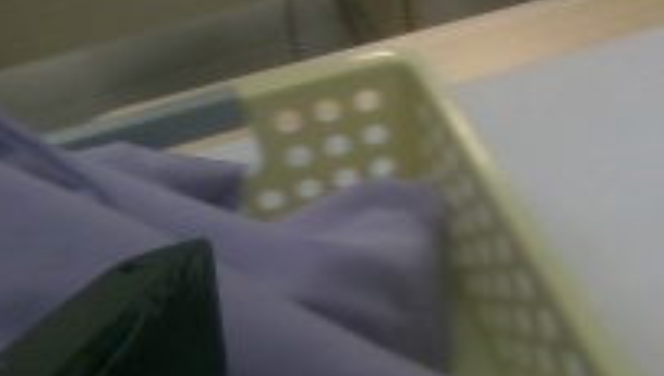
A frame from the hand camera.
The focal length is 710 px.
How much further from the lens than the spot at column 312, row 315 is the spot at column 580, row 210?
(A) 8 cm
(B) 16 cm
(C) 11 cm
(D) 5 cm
C
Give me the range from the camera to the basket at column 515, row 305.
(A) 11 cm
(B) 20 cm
B
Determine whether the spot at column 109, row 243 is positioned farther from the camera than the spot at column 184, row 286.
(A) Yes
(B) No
A
